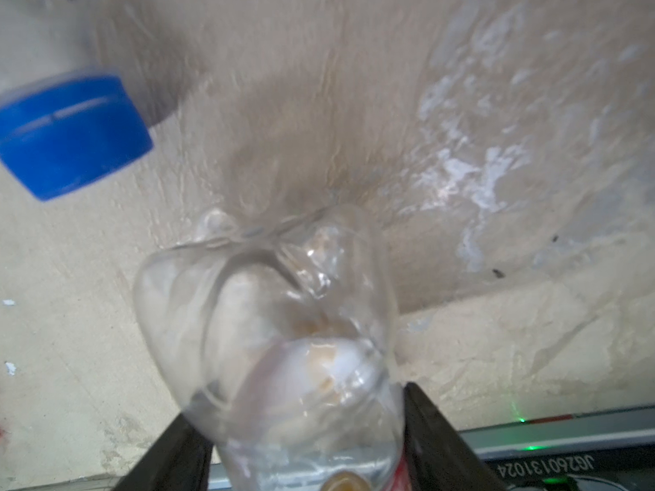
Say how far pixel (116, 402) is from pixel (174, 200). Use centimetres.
Around 13.2 cm, point to point.
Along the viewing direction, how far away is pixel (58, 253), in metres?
It's 0.111 m away.
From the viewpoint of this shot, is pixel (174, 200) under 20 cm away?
Yes
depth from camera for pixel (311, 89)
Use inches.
Its depth is about 3.2 in.
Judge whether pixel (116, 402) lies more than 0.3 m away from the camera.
No
